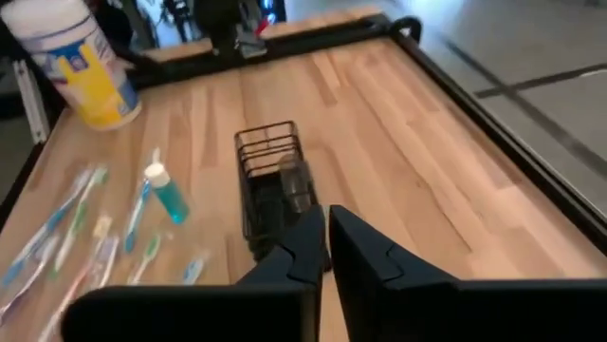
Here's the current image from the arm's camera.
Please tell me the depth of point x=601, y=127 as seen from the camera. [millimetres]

Somewhere near 1588 mm.

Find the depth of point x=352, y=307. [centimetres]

I'd say 8.1 cm.

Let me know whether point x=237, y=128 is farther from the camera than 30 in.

No

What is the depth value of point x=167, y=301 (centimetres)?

Maybe 3.4 cm.

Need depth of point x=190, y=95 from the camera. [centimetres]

61.3 cm, roughly.

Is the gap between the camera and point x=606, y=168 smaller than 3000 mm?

Yes

